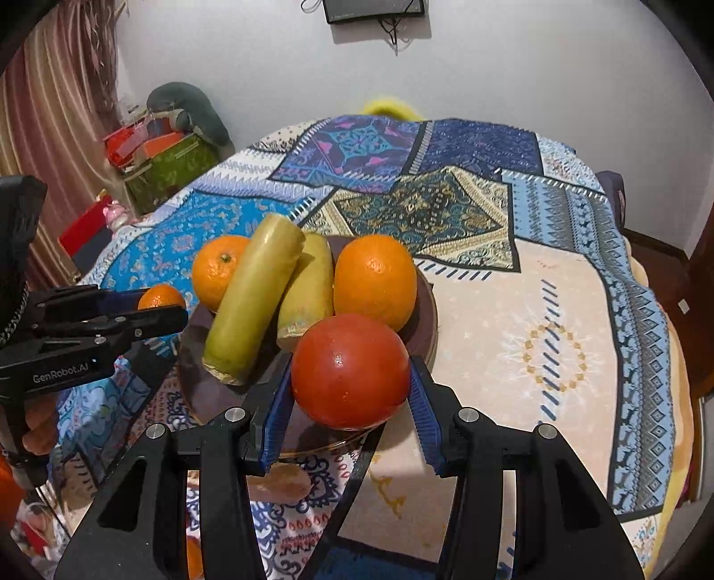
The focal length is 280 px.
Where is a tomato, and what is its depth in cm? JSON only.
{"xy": [350, 363], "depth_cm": 9.3}
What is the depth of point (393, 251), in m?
0.149
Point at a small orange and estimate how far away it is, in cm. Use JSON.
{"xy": [162, 295], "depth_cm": 15.2}
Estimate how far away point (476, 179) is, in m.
0.311
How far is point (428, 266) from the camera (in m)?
0.230
